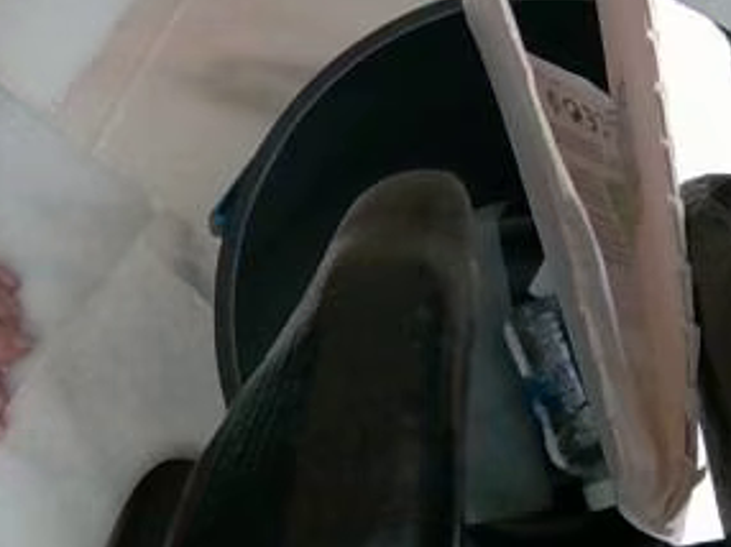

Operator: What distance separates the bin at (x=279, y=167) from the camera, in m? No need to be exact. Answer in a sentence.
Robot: The bin at (x=279, y=167) sits 0.47 m from the camera.
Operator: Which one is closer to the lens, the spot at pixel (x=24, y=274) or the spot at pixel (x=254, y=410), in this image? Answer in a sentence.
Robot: Of the spot at pixel (x=24, y=274) and the spot at pixel (x=254, y=410), the shallower in depth is the spot at pixel (x=254, y=410).
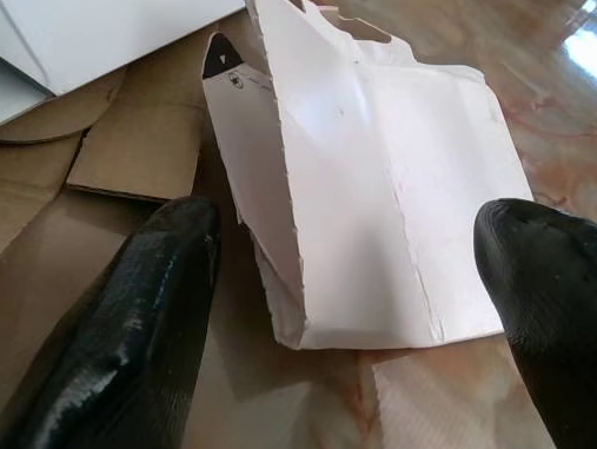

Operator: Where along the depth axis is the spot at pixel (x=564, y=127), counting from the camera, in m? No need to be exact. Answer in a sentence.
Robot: The spot at pixel (x=564, y=127) sits 0.24 m from the camera.
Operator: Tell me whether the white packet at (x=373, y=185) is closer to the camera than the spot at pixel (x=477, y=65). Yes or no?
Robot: Yes
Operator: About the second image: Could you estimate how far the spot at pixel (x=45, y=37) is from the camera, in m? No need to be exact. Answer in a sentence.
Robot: Looking through the camera, the spot at pixel (x=45, y=37) is about 0.09 m away.
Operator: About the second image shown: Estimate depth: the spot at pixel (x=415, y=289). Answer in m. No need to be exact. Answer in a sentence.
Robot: The spot at pixel (x=415, y=289) is at a depth of 0.12 m.
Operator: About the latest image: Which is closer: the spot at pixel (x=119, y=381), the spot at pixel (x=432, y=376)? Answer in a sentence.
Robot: Between the spot at pixel (x=119, y=381) and the spot at pixel (x=432, y=376), the lens is nearest to the spot at pixel (x=119, y=381).
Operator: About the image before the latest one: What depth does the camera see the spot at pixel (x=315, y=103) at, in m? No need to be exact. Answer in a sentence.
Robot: The range from the camera to the spot at pixel (x=315, y=103) is 0.47 m.
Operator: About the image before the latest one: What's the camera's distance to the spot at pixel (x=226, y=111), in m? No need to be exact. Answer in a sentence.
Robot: From the look of it, the spot at pixel (x=226, y=111) is 0.78 m from the camera.
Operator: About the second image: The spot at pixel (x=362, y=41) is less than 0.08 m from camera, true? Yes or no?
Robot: No
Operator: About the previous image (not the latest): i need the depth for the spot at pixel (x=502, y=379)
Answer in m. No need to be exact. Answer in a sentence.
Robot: The distance from the camera to the spot at pixel (x=502, y=379) is 0.70 m.
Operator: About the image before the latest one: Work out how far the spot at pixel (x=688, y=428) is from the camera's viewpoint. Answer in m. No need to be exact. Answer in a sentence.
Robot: The camera is separated from the spot at pixel (x=688, y=428) by 0.09 m.
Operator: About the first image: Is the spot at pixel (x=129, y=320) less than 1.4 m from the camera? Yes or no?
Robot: Yes
